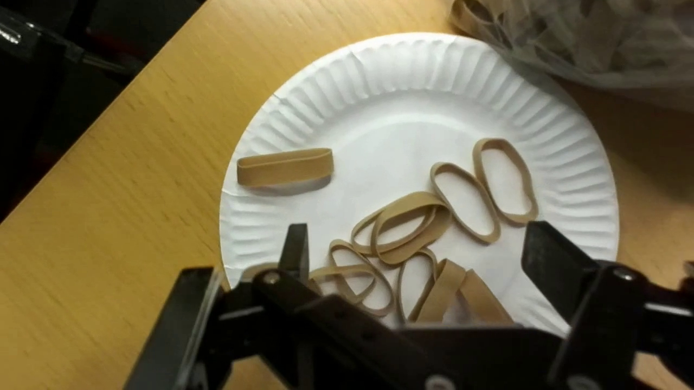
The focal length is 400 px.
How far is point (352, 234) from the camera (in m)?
0.24
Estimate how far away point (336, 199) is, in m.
0.24
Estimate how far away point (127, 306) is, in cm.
26.5
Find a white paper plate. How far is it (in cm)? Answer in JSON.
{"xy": [396, 102], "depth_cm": 22.7}
